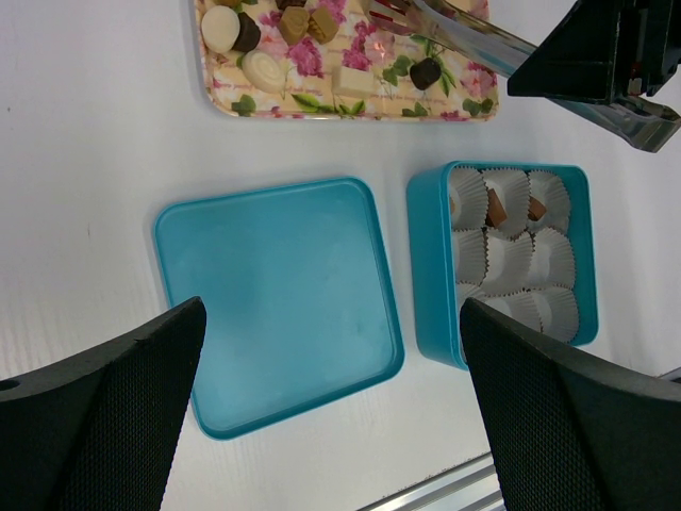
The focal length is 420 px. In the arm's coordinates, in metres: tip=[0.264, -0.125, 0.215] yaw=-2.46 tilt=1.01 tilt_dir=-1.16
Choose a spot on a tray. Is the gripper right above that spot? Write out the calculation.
Tray: pixel (284, 263)
Going straight down, the gripper lands at: (234, 299)
Offset right in the picture ≈ 0.040 m
Offset up in the picture ≈ 0.030 m
Picture right, in the arm's axes = (cos(yaw), sin(yaw)) = (cos(-2.46), sin(-2.46)) = (-0.777, -0.630)
Picture up, in the arm's axes = (-sin(yaw), cos(yaw)) = (0.630, -0.777)
Move = offset right × picture right + offset up × picture up = 0.040 × (-0.777, -0.630) + 0.030 × (0.630, -0.777) = (-0.012, -0.049) m
Goal = tip + move = (0.264, -0.125) + (-0.012, -0.049) = (0.252, -0.174) m
Distance to move = √((-0.012)² + (-0.049)²) = 0.050 m
Lined up (within 0.02 m)? 0.050 ≥ 0.02, so no
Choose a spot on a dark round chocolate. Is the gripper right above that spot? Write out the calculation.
Dark round chocolate: pixel (424, 73)
Going straight down, the gripper lands at: (234, 299)
Offset right in the picture ≈ 0.168 m
Offset up in the picture ≈ 0.212 m
Picture right, in the arm's axes = (cos(yaw), sin(yaw)) = (cos(-2.46), sin(-2.46)) = (-0.777, -0.630)
Picture up, in the arm's axes = (-sin(yaw), cos(yaw)) = (0.630, -0.777)
Move = offset right × picture right + offset up × picture up = 0.168 × (-0.777, -0.630) + 0.212 × (0.630, -0.777) = (0.003, -0.271) m
Goal = tip + move = (0.264, -0.125) + (0.003, -0.271) = (0.267, -0.396) m
Distance to move = √(0.003² + (-0.271)²) = 0.271 m
Lined up (within 0.02 m)? 0.271 ≥ 0.02, so no
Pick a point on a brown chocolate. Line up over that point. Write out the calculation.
Brown chocolate: pixel (322, 29)
Going straight down, the gripper lands at: (234, 299)
Offset right in the picture ≈ 0.064 m
Offset up in the picture ≈ 0.228 m
Picture right, in the arm's axes = (cos(yaw), sin(yaw)) = (cos(-2.46), sin(-2.46)) = (-0.777, -0.630)
Picture up, in the arm's axes = (-sin(yaw), cos(yaw)) = (0.630, -0.777)
Move = offset right × picture right + offset up × picture up = 0.064 × (-0.777, -0.630) + 0.228 × (0.630, -0.777) = (0.094, -0.217) m
Goal = tip + move = (0.264, -0.125) + (0.094, -0.217) = (0.358, -0.342) m
Distance to move = √(0.094² + (-0.217)²) = 0.236 m
Lined up before the move (within 0.02 m)? 0.236 ≥ 0.02, so no
